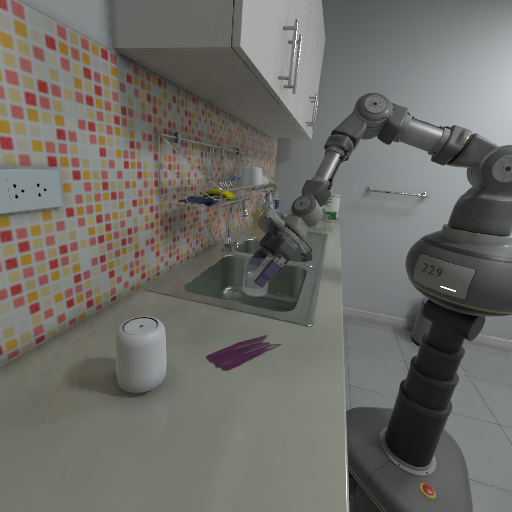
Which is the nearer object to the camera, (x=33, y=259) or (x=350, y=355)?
(x=33, y=259)

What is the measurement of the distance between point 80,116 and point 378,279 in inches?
92.92

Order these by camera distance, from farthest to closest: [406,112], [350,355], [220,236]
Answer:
[350,355] → [220,236] → [406,112]

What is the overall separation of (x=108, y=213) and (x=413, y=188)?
2.182m

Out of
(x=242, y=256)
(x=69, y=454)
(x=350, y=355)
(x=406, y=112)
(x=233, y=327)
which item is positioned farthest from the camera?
(x=350, y=355)

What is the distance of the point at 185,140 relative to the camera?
3.074 feet

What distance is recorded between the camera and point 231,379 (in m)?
0.518

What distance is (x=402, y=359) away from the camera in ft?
6.663

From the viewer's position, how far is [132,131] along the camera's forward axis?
0.713m

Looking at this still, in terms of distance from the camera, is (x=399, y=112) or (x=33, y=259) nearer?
(x=33, y=259)

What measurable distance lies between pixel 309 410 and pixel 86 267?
0.564m

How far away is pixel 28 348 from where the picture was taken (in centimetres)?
54.3

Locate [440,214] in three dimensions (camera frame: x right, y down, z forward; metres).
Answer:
(1.416, -0.319, 2.135)

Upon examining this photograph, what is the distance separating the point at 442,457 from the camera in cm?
105.2

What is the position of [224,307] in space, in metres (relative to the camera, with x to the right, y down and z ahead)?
(-0.087, 0.143, 0.771)

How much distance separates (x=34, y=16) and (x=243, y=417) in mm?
738

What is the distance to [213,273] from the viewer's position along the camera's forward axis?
1.134 meters

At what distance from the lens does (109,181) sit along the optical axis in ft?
2.191

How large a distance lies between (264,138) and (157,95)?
122.5 cm

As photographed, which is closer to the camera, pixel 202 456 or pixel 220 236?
pixel 202 456

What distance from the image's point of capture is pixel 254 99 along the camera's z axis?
963 mm

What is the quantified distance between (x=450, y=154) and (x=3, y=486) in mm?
1055

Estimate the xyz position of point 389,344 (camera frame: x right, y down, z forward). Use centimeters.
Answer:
(105.6, 70.0, 220.1)
